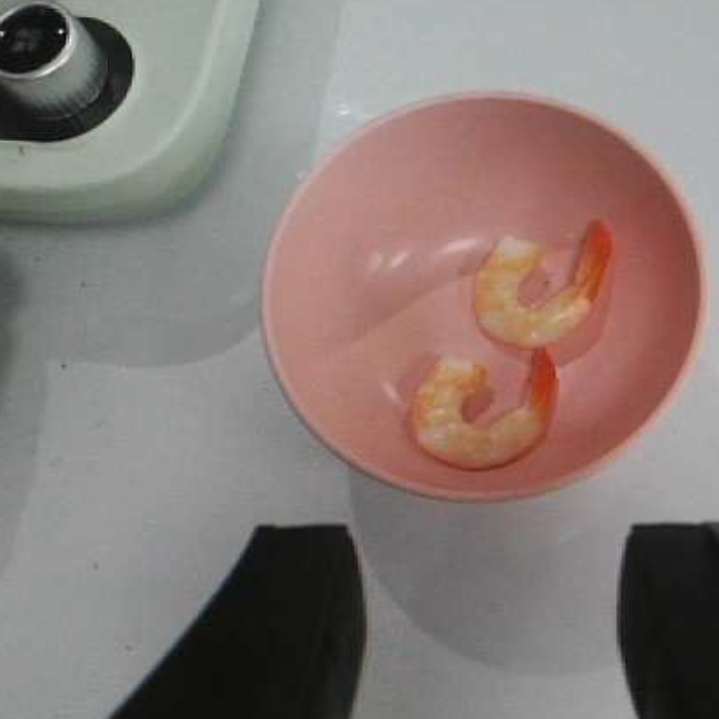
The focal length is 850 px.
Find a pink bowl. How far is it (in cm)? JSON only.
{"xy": [381, 240], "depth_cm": 30.0}
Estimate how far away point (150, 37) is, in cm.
29.7
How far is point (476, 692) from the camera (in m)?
0.276
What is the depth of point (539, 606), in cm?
28.4
